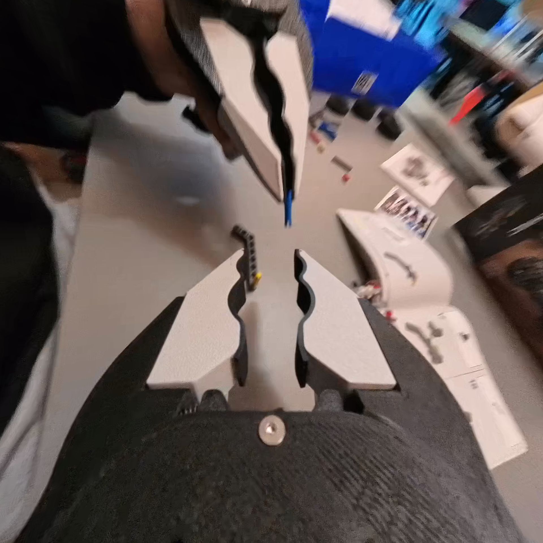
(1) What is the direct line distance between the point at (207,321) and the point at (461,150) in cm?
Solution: 70.6 centimetres
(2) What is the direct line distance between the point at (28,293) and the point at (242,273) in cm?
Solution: 15.5 centimetres
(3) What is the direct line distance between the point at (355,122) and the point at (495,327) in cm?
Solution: 39.2 centimetres
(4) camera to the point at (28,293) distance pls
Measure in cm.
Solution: 15.7 centimetres
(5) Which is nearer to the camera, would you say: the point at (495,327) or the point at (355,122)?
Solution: The point at (495,327)
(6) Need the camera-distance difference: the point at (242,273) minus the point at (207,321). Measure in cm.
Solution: 4.3 centimetres
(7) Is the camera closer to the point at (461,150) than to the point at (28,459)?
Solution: No
